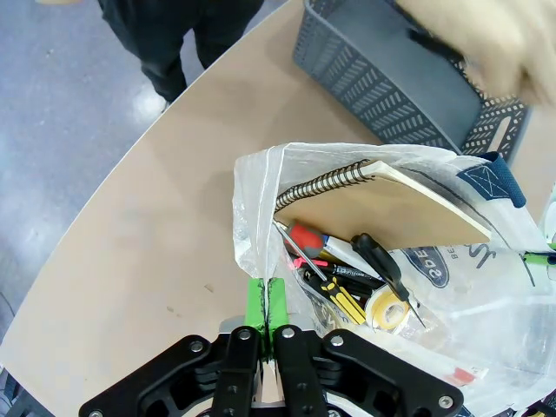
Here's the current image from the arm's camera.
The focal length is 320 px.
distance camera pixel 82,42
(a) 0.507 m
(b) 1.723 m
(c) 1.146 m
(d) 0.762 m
c
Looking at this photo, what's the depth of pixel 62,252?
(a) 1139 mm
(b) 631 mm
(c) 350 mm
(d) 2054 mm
c
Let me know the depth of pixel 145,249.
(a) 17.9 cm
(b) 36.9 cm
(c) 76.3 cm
b
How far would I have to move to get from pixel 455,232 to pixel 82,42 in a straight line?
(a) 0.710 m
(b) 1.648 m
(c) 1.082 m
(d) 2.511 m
b
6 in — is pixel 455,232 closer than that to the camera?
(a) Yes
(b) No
b
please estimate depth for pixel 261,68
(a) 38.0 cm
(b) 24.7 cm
a
